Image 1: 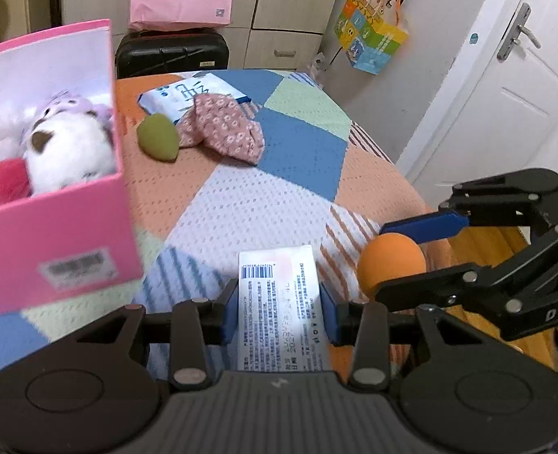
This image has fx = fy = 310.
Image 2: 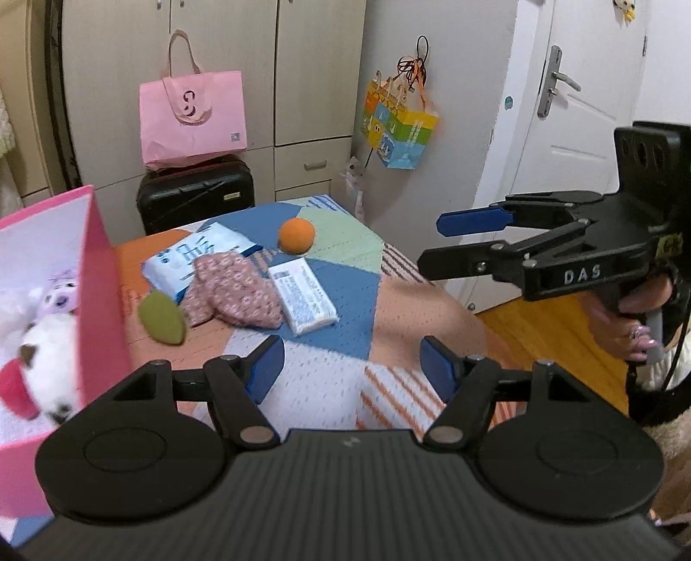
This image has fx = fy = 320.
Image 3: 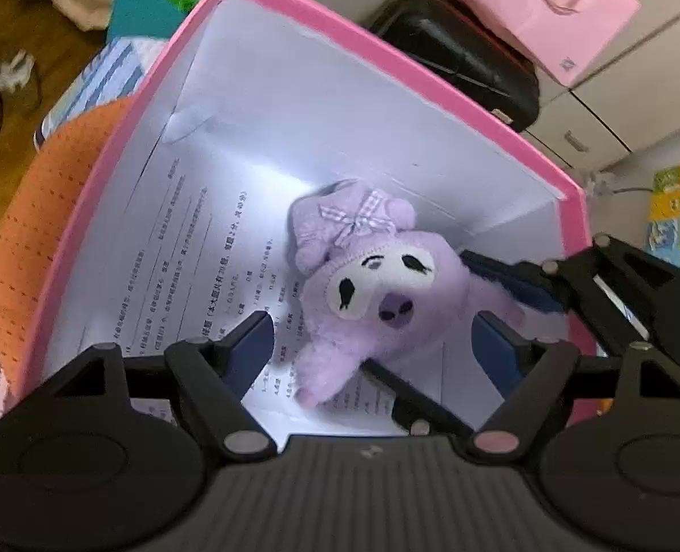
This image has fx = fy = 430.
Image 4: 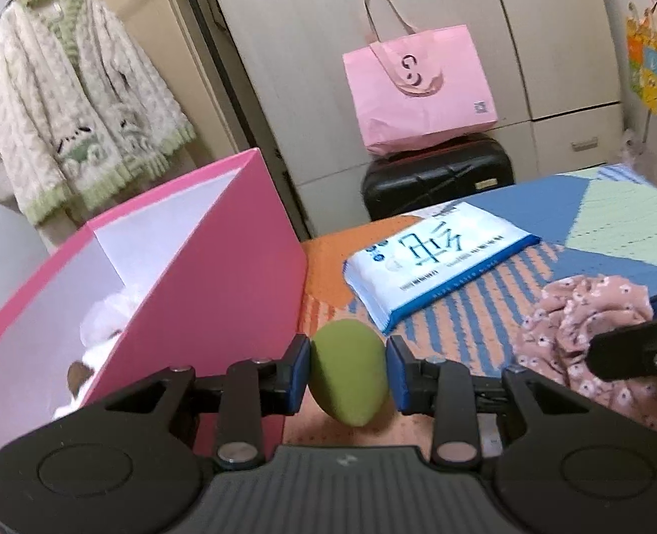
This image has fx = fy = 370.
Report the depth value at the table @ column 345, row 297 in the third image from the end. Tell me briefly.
Approximately 33 centimeters.
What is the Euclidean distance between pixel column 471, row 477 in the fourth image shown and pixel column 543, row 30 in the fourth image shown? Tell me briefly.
roughly 108 centimeters
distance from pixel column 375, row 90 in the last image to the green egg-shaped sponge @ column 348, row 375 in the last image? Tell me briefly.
~78 centimeters
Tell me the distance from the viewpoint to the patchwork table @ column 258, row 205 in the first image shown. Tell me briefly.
Estimated at 28 centimeters.
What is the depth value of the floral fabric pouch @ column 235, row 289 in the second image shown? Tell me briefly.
25 centimeters from the camera.
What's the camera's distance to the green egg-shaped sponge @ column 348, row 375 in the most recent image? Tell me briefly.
About 15 centimeters.
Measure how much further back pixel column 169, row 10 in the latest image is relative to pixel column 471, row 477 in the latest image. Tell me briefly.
80 centimeters more distance.
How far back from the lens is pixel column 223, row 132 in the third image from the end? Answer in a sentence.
Its depth is about 81 centimeters.
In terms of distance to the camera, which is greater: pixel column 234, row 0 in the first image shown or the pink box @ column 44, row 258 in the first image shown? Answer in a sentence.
Pixel column 234, row 0 in the first image shown sits farther back.
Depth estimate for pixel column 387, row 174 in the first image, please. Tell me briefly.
37 centimeters from the camera.
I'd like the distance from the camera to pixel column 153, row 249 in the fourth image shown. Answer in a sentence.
It's about 33 centimeters away.
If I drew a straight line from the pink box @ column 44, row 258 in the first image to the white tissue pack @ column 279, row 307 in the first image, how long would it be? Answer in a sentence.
My estimate is 14 centimeters.
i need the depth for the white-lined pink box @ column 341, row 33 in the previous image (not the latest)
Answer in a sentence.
It's 14 centimeters away.
